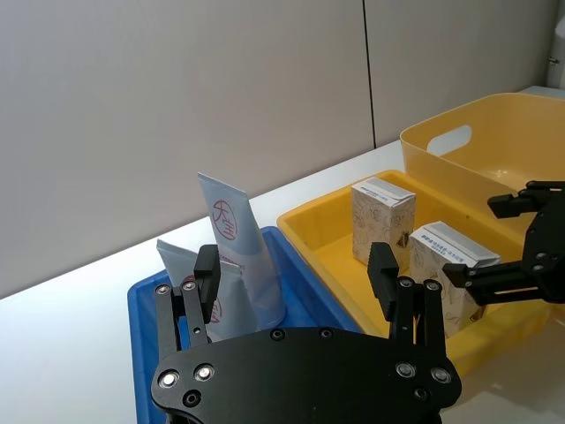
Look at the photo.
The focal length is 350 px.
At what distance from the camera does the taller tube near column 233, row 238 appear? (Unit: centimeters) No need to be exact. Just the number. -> 29
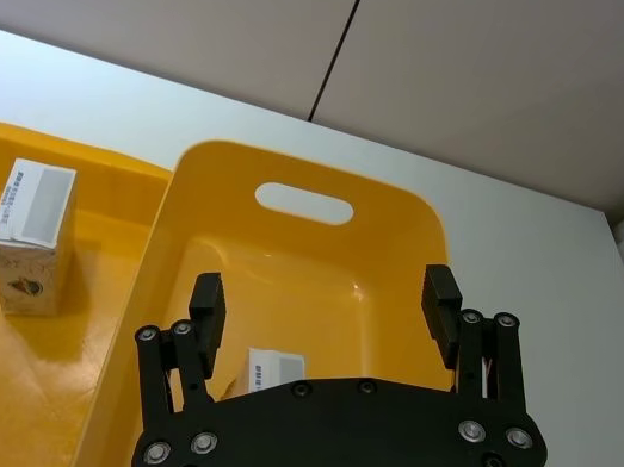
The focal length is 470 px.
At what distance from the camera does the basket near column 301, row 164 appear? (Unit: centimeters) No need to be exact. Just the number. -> 35
